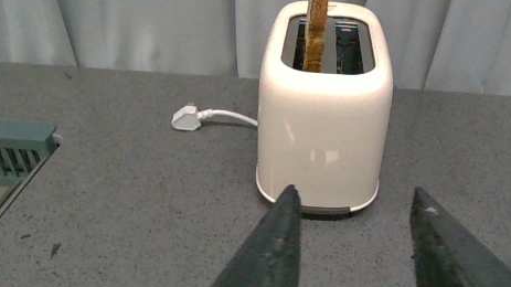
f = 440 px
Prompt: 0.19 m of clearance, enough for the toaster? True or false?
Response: True.

